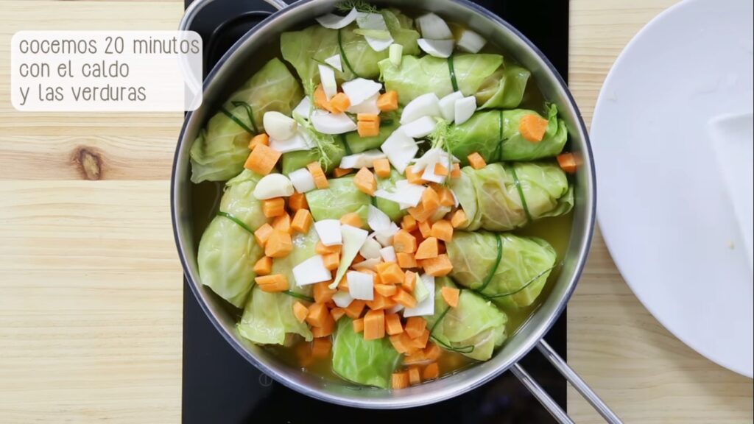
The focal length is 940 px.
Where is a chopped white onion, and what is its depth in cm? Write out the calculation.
Location: (333, 123)
Edges: (311, 121), (355, 125)
Apparent size = sqrt((355 - 311)^2 + (125 - 121)^2) = 44 px
Physical size: about 2.9 cm
Depth = focal length * physical size / apparent size = 940 * 2.9 / 44 = 62.0 cm
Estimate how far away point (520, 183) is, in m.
0.65
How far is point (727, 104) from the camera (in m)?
0.70
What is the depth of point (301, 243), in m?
0.64
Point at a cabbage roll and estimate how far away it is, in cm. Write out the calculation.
Location: (458, 78)
Edges: (381, 71), (526, 82)
Apparent size = sqrt((526 - 381)^2 + (82 - 71)^2) = 145 px
Physical size: about 9.9 cm
Depth = focal length * physical size / apparent size = 940 * 9.9 / 145 = 64.2 cm
